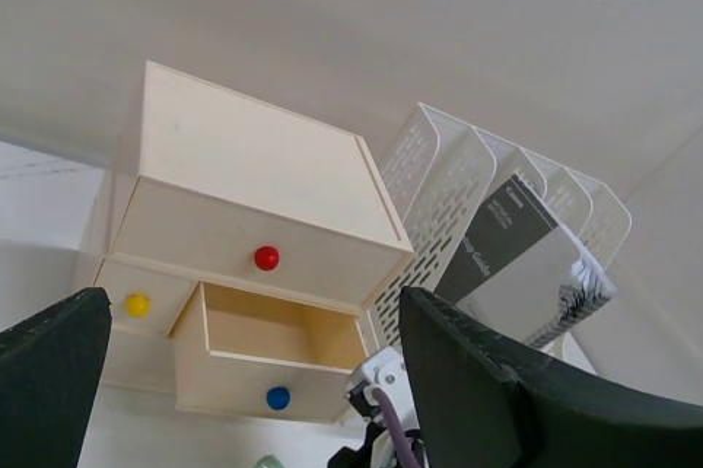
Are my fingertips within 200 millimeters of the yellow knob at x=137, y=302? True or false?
false
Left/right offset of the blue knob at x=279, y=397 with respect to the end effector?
right: 11 millimeters
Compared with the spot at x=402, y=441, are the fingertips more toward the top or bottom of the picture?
top
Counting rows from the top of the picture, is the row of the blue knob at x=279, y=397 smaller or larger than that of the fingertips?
larger
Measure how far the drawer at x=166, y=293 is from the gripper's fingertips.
316 millimeters
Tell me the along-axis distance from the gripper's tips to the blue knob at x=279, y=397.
102 millimeters
